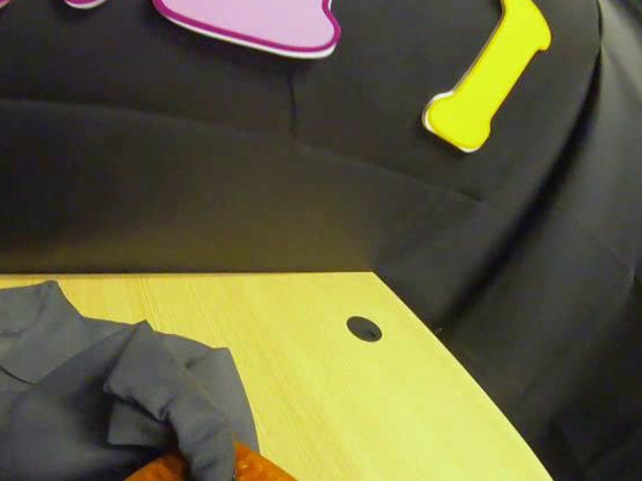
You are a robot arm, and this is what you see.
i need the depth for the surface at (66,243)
Around 11.8 in.
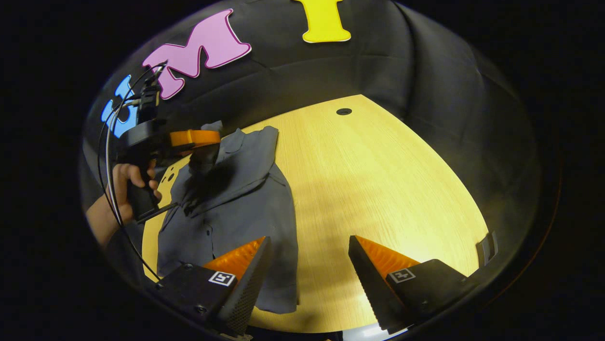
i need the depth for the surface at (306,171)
Around 13.4 in.
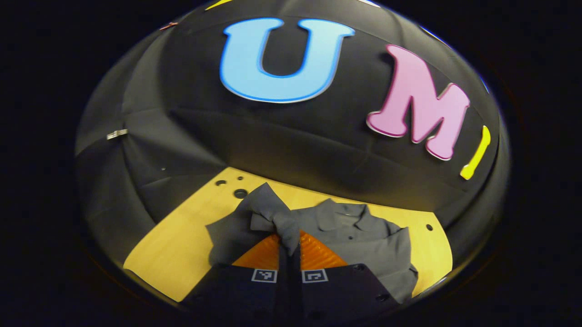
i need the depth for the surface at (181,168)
Around 19.2 in.
